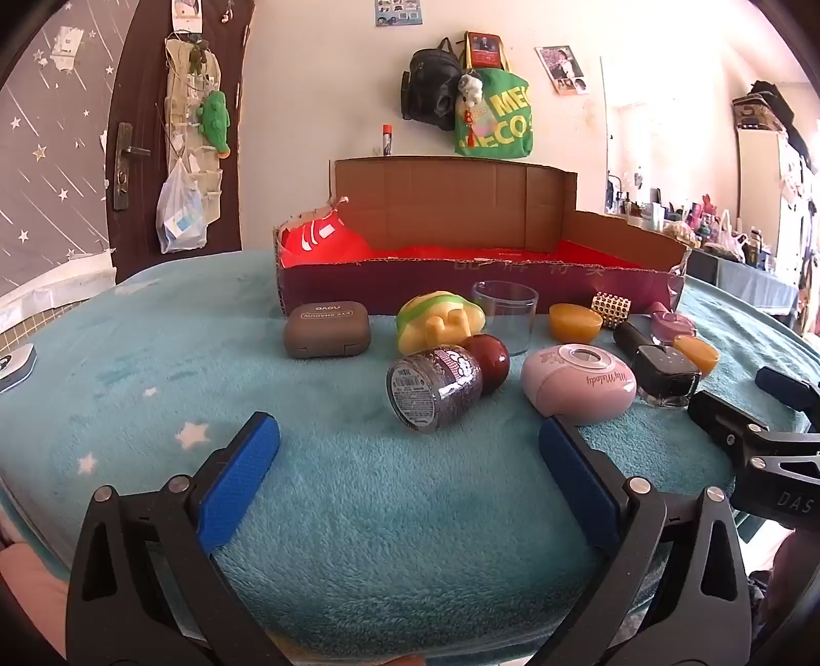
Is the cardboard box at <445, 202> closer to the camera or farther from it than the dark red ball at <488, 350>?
Farther
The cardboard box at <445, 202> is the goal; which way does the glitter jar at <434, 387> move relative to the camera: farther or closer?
Farther
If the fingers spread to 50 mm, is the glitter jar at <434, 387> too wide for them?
No
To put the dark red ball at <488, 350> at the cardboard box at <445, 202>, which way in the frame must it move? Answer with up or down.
Up
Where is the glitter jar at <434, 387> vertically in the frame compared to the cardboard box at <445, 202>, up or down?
Down
